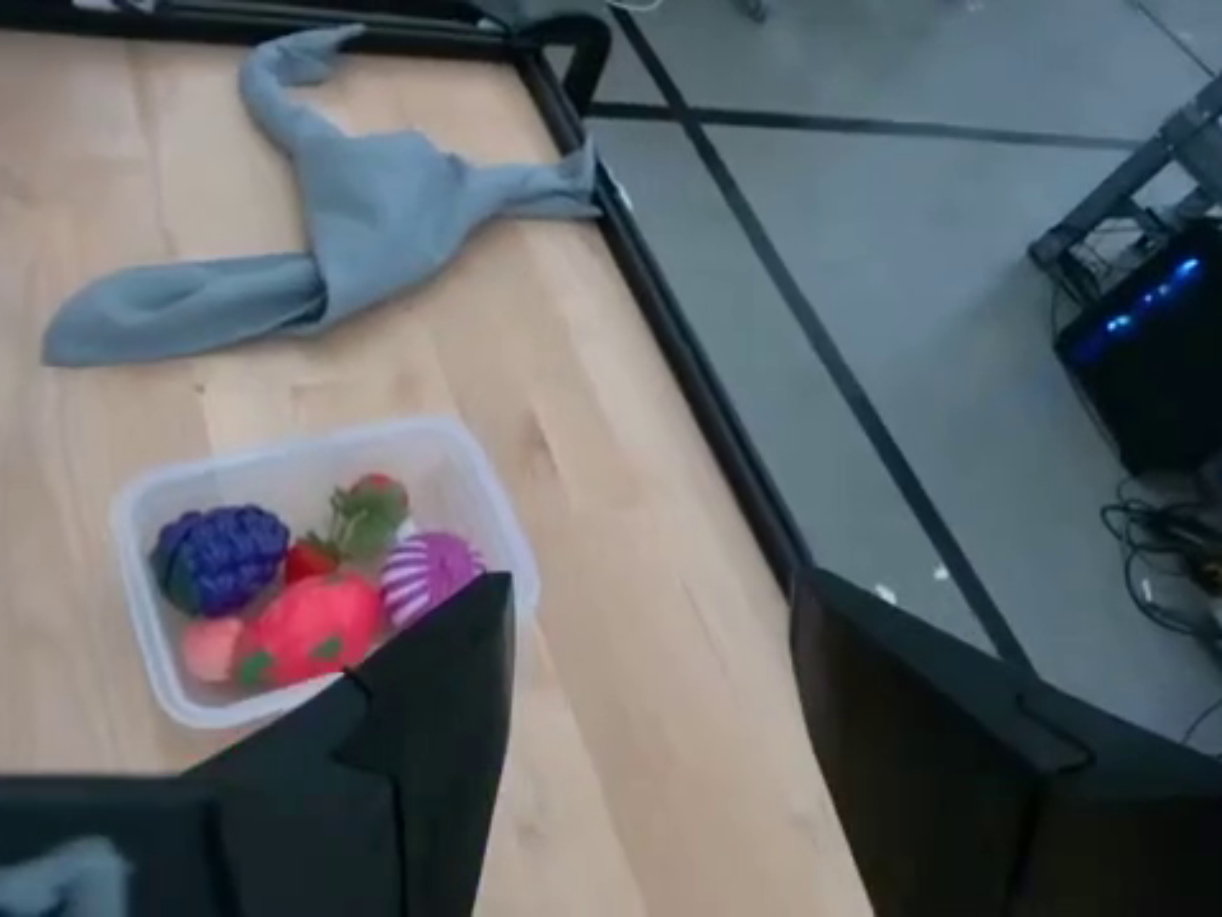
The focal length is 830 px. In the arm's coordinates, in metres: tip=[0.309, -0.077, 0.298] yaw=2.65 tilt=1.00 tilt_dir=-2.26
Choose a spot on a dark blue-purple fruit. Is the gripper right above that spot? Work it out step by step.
Dark blue-purple fruit: at (222, 554)
Spot straight below the gripper: (379, 897)
Offset right in the image: about -0.091 m
Offset up in the image: about 0.126 m
Image right, in the arm's axes = (cos(yaw), sin(yaw)) = (cos(2.65), sin(2.65)) = (-0.882, 0.472)
Image up, in the arm's axes = (-sin(yaw), cos(yaw)) = (-0.472, -0.882)
Move = offset right * image right + offset up * image up = -0.091 * (-0.882, 0.472) + 0.126 * (-0.472, -0.882) = (0.021, -0.154) m
Target = tip + move = (0.309, -0.077) + (0.021, -0.154) = (0.330, -0.231) m
Distance to move = sqrt(0.021^2 + (-0.154)^2) = 0.155 m
Lined up (within 0.02 m)? 0.155 >= 0.02, so no
